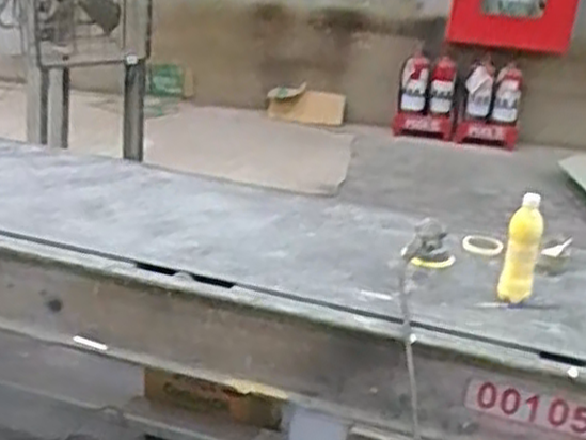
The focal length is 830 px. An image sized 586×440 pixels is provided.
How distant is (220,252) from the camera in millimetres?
1787

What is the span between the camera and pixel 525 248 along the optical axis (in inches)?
62.03

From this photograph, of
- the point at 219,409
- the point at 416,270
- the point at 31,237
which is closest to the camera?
the point at 416,270

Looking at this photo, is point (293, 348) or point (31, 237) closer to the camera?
point (293, 348)

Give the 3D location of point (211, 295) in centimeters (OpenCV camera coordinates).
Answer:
(-15.6, 14.5, 158.3)

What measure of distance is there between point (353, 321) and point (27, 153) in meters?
1.270

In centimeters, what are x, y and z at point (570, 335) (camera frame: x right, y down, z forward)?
(51.1, 21.4, 154.9)

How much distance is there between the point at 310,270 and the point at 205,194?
1.426 ft

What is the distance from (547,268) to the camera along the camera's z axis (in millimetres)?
1778

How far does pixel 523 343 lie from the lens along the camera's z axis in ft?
4.966

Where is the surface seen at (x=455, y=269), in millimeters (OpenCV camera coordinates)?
(342, 105, 1762)

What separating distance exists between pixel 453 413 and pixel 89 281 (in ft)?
2.558

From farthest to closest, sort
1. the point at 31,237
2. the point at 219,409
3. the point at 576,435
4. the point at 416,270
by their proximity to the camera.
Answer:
the point at 219,409, the point at 31,237, the point at 416,270, the point at 576,435

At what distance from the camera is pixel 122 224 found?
1872mm

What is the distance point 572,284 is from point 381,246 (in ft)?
1.309

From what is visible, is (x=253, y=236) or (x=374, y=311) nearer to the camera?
(x=374, y=311)

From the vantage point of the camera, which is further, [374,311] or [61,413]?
[61,413]

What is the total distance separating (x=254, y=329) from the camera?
1610mm

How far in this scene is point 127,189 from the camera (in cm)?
201.0

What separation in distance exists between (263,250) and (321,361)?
327mm

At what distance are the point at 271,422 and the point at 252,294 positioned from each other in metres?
0.796

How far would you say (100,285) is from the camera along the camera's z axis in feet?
5.586

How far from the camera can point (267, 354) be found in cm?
163.3
